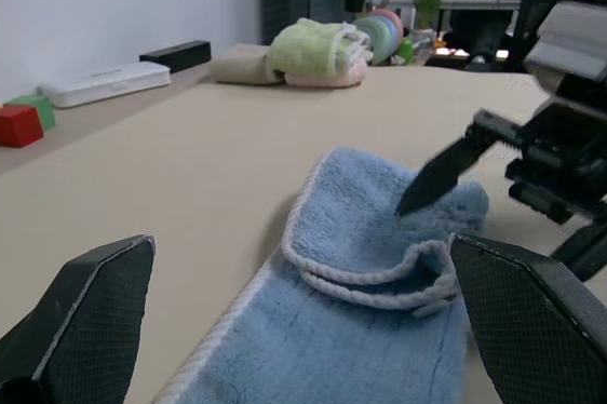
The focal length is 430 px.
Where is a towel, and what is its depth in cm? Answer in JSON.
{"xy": [313, 49], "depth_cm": 63.9}
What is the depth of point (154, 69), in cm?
72.0
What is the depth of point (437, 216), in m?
0.29
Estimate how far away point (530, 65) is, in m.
0.19
